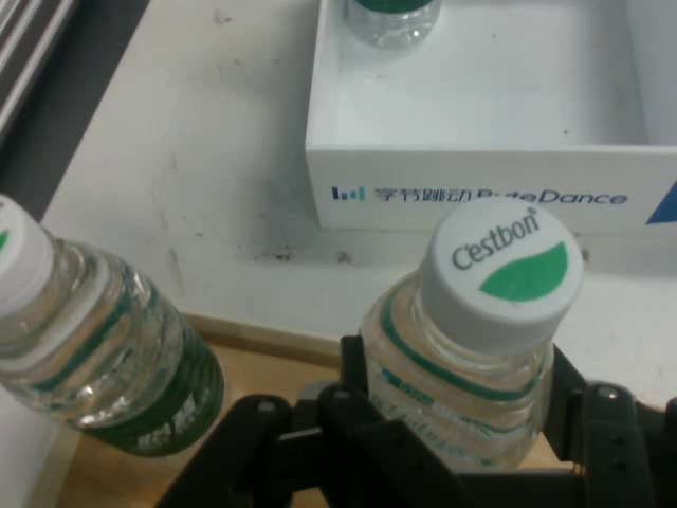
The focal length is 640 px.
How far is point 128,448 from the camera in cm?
25.7

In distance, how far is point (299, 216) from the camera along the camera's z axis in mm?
383

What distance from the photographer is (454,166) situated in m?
0.309

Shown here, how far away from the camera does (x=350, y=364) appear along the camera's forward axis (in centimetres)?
15.9

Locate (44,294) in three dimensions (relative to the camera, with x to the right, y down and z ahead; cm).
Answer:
(-8.2, 1.2, 17.9)

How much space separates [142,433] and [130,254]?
0.523 feet

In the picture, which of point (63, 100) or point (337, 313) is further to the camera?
point (63, 100)

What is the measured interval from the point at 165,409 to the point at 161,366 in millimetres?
23

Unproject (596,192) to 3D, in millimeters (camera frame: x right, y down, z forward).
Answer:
(127, -30, 319)

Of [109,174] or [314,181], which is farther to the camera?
[109,174]

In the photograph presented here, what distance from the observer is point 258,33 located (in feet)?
1.475

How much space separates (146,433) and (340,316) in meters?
0.134

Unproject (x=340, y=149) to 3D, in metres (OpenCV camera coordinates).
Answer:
(0.000, -0.049, 0.305)

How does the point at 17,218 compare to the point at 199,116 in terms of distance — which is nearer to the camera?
the point at 17,218

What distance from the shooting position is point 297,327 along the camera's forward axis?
352mm

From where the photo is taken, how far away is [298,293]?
36.1cm

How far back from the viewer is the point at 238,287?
366mm

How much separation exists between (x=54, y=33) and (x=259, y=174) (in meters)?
0.253

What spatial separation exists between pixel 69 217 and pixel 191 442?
0.606ft

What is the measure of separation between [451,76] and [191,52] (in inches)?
7.05

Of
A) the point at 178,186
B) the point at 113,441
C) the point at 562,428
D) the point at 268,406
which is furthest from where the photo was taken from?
the point at 178,186

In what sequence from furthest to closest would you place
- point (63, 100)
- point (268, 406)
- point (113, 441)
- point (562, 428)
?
point (63, 100) → point (113, 441) → point (562, 428) → point (268, 406)

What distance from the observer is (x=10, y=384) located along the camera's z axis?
0.198 meters
